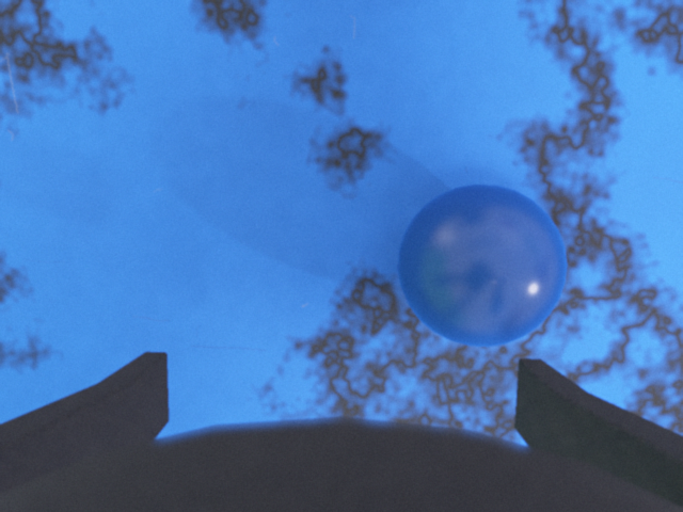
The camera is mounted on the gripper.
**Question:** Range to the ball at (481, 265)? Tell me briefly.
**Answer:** It's 14.8 cm away.

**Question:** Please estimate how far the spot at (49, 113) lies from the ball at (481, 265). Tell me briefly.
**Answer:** Estimated: 17.9 cm.

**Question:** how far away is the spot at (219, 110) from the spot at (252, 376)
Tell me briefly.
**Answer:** About 11.2 cm, straight-line.

